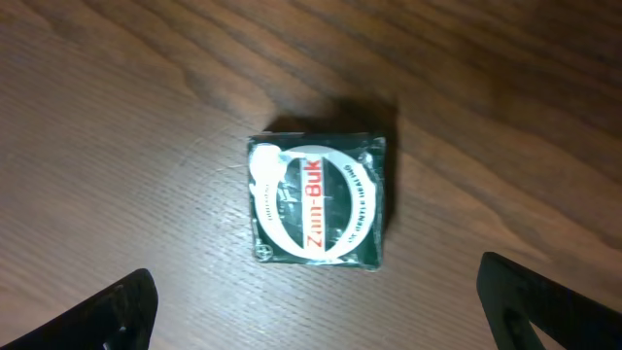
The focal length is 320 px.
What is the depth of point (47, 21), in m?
0.170
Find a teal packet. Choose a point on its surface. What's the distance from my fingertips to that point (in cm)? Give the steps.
Where the fingertips would meet: at (307, 289), depth: about 9.5 cm
Teal packet: at (316, 173), depth: about 14.2 cm
Forward = object depth - fingertip depth = 14.2 - 9.5 = 4.7 cm
Right of the fingertips: about 0.4 cm
Down from the fingertips: about -3.5 cm
Distance = sqrt(forward^2 + right^2 + down^2) = sqrt(4.7^2 + 0.4^2 + (-3.5)^2) = 5.9 cm
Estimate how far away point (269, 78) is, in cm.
16.0
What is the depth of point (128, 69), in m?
0.170
